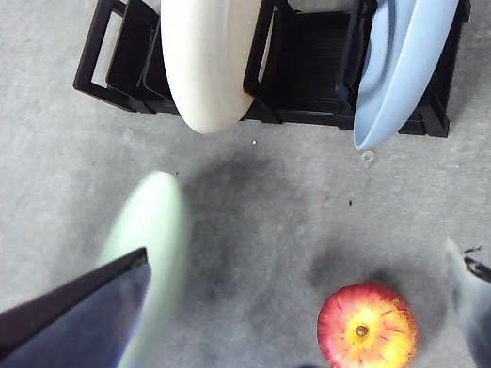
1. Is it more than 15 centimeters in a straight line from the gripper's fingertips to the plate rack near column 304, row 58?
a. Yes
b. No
a
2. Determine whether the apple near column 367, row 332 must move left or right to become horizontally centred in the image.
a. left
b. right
a
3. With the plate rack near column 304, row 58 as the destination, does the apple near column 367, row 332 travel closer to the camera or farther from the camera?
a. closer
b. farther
b
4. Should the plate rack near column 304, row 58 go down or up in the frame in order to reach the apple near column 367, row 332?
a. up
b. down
b
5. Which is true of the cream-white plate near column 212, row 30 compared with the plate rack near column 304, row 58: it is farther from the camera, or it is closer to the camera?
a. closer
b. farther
a
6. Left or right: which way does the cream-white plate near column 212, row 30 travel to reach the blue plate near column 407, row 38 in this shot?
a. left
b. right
b
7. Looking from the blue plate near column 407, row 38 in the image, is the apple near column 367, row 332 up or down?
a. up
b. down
b
